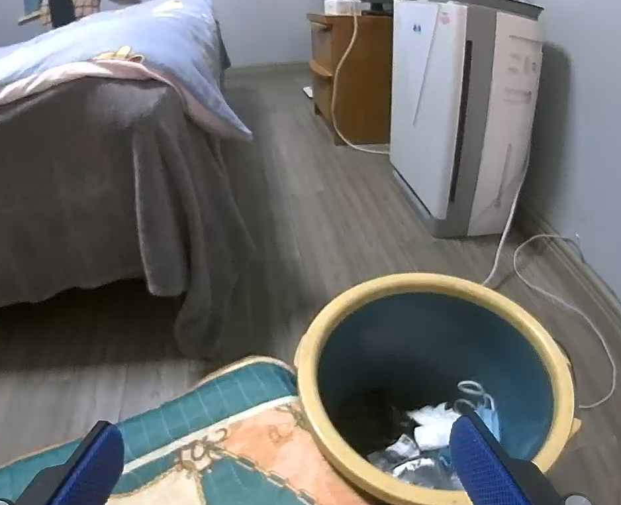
Okay, the bed at 22,181 versus the white purifier at 459,115: which one's closer to the camera? The bed is nearer the lens.
Okay, the wooden cabinet at 347,69 versus the light blue quilt at 36,63: which one's closer to the camera? The light blue quilt is nearer the lens.
Okay, the spot at 59,500 versus the spot at 429,460: which one's closer to the camera? The spot at 59,500 is nearer the lens.
Okay, the spot at 121,267 versus the spot at 241,92: which one's closer to the camera? The spot at 121,267 is nearer the lens.
Okay, the spot at 170,203 versus the spot at 527,94: which one's closer to the camera? The spot at 170,203 is nearer the lens.
I'd like the distance from the camera to the spot at 573,142. Give it in cm. Round it. Close to 77cm.
I'm wondering how far the wooden cabinet at 347,69 is from the bed at 22,181. Give it in cm. Round it. Just about 111cm.
